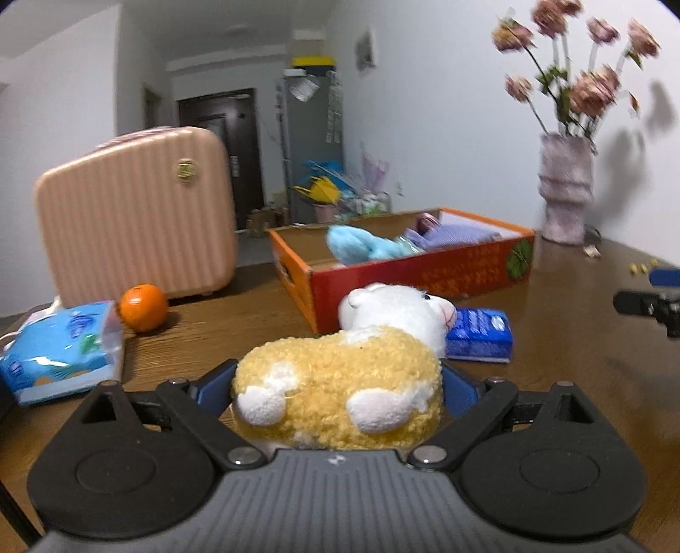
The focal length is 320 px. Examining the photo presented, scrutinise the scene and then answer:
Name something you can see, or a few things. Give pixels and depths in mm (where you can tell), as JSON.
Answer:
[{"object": "orange cardboard box", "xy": [425, 272], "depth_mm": 319}, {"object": "blue wipes packet", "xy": [64, 353]}, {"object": "pink suitcase", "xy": [136, 212], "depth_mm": 342}, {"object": "plush sheep", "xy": [340, 383], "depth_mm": 107}, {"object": "light blue plush", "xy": [361, 249], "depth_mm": 301}]

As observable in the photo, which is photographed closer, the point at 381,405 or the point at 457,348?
the point at 381,405

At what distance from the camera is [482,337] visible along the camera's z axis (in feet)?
0.787

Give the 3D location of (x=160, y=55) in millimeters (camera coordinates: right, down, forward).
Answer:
(-2224, -2846, 2705)

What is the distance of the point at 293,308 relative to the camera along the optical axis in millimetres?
376

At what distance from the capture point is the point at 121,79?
70.55 inches

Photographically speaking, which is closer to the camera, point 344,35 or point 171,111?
point 344,35

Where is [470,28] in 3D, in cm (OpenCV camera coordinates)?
(52.4, -102.1, 87.2)

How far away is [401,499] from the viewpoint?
46mm

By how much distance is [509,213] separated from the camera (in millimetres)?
1015

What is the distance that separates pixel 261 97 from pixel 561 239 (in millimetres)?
4519

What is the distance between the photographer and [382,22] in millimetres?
1497

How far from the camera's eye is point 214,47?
305.8 cm

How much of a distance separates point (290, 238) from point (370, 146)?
77.13 inches

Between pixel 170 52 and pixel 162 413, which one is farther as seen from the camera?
pixel 170 52

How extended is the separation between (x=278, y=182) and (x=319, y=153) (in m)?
1.837

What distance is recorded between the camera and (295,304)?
1.266 feet

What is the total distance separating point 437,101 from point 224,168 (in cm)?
128.9
